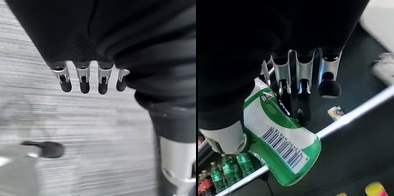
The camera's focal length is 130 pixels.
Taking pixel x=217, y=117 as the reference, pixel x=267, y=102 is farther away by 5.0 cm.
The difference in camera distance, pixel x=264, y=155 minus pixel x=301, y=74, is -4.2 cm.
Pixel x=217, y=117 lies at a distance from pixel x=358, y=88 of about 67.4 cm.
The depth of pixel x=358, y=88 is 64.4 cm.
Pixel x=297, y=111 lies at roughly 14.6 cm from the camera.
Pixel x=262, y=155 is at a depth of 10.9 cm.
